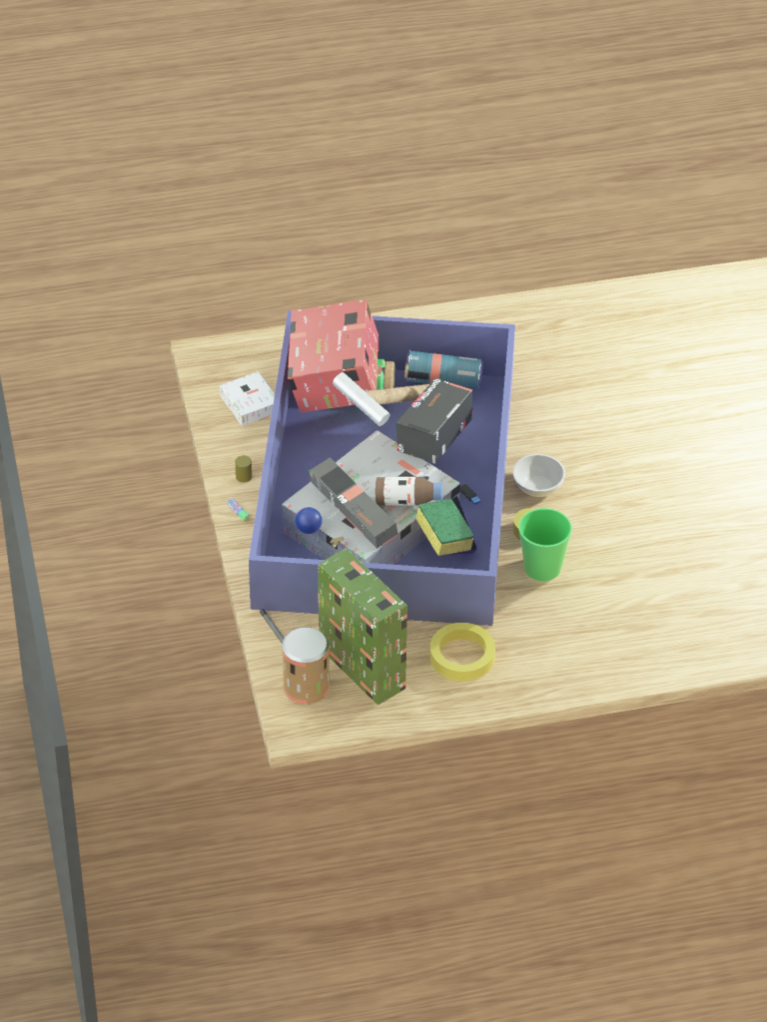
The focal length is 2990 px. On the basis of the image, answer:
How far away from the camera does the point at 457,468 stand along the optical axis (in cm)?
514.4

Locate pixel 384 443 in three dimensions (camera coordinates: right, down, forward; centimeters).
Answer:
(0.3, -11.5, 508.8)

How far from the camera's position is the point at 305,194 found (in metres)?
6.994

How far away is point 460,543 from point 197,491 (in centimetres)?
150.7

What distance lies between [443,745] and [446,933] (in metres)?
0.450

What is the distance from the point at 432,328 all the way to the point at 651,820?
1119 mm

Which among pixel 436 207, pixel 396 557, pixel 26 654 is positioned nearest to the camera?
pixel 396 557

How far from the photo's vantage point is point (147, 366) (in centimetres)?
658.5

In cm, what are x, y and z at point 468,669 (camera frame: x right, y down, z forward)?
(13.7, 25.4, 480.1)

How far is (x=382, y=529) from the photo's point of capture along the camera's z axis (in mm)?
4899

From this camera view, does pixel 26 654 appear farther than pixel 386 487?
Yes

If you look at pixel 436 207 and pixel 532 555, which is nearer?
pixel 532 555

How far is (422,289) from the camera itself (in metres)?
6.765

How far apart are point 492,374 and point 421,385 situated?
0.184 m

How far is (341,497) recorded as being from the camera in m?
4.950

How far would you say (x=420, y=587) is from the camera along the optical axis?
4.845 metres

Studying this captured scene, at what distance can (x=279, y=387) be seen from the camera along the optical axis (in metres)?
5.111
